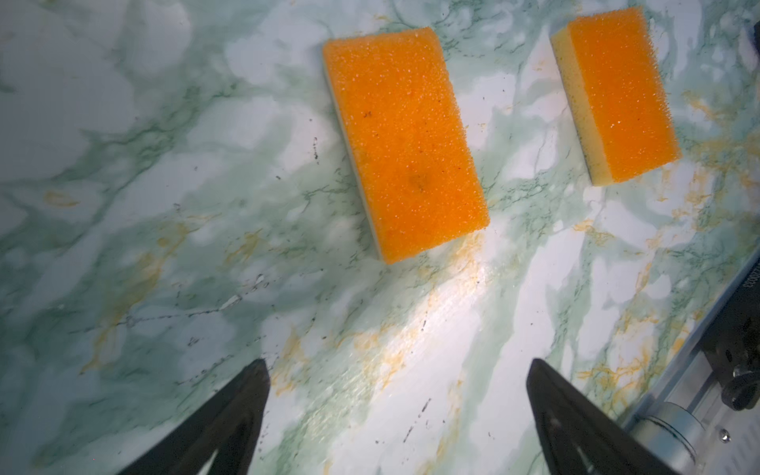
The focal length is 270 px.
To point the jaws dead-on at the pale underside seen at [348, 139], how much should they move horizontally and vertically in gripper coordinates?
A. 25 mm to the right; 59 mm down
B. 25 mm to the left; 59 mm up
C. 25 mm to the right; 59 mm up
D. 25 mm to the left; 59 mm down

B

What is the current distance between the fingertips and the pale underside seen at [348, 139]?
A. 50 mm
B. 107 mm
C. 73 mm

B

